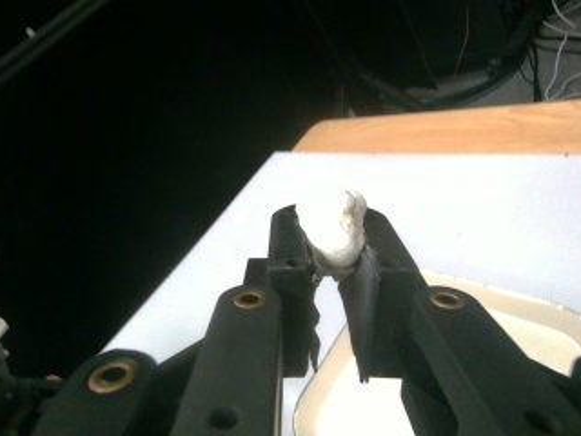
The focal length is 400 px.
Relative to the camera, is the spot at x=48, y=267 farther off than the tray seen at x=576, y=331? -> Yes.
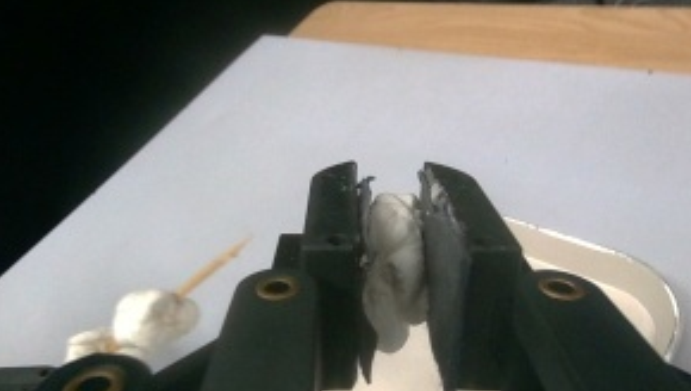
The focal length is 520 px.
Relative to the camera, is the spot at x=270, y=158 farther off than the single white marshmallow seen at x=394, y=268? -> Yes.
